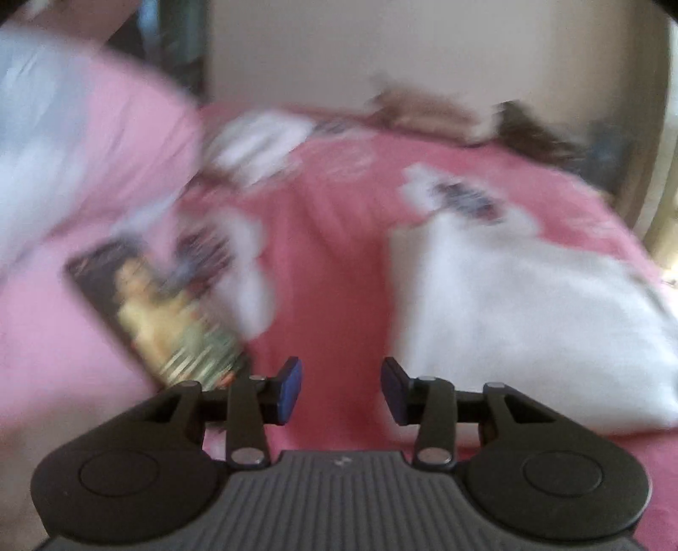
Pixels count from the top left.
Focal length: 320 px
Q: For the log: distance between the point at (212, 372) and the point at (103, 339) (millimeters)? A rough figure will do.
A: About 83 mm.
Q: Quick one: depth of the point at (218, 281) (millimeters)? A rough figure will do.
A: Approximately 298 mm.
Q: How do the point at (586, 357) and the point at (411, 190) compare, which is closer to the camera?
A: Looks like the point at (586, 357).
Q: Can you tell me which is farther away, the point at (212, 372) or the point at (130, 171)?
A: It's the point at (212, 372).
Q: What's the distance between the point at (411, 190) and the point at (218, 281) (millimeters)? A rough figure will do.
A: They're about 340 mm apart.
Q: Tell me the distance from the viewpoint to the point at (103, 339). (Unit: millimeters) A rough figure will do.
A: Close to 159 mm.
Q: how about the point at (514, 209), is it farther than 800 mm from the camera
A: nope
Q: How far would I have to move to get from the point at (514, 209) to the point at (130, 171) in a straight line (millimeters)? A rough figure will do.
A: About 565 mm apart.
